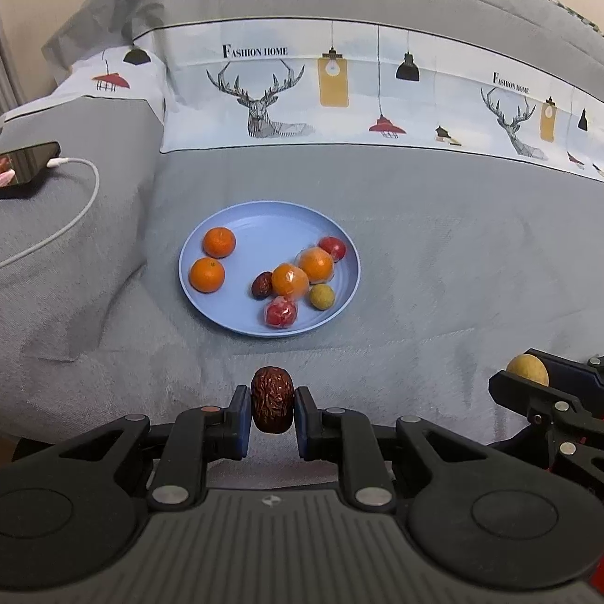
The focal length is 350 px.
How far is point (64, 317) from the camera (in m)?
0.222
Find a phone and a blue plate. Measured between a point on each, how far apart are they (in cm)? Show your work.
Phone: pixel (14, 173), depth ~ 23.9 cm
Blue plate: pixel (272, 231), depth ~ 41.5 cm
Offset across the image ~ 24.7 cm
Depth offset = 41.5 - 23.9 = 17.6 cm
Straight-line distance = sqrt(offset across the image**2 + depth offset**2) = sqrt(24.7**2 + 17.6**2) = 30.3 cm
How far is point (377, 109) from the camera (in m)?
0.600
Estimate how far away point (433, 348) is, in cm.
33.3
